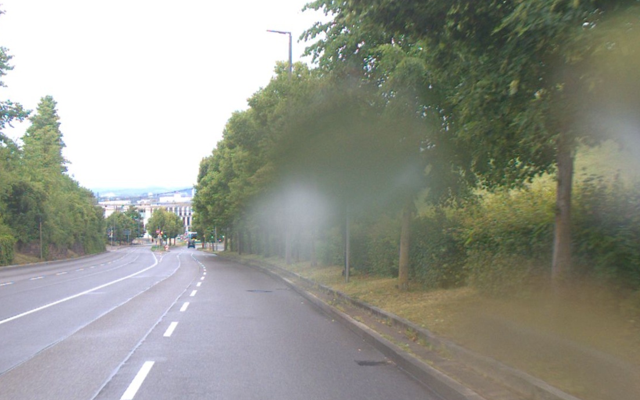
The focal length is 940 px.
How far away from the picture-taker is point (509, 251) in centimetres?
1503

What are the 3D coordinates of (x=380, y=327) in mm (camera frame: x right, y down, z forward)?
(984, 1972, 15272)

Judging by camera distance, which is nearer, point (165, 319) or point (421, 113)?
point (165, 319)

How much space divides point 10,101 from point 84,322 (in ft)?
133

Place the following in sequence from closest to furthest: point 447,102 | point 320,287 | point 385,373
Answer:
point 385,373 → point 447,102 → point 320,287

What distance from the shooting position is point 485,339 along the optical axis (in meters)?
11.2

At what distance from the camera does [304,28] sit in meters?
21.4

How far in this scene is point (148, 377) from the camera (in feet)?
33.9

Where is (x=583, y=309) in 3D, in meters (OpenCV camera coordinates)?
(3.45, 1.38, 12.57)

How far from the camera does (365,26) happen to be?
11.6 meters

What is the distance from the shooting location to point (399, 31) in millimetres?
11389

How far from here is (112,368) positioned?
1093 centimetres

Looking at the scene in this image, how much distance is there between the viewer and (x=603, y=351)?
968cm

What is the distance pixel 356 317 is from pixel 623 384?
30.5 feet

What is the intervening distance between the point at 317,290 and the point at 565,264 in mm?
15098

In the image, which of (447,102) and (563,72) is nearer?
(563,72)

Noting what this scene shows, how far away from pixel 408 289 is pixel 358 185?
693 centimetres

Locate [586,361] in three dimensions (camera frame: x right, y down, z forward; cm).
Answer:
(259, 151, 931)

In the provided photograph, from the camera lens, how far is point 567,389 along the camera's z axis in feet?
26.3

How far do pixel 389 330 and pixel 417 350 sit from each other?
234cm

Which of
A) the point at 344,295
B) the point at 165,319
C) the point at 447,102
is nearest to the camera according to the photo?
the point at 165,319

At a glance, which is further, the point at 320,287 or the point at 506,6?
the point at 320,287

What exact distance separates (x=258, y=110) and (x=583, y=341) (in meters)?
39.0
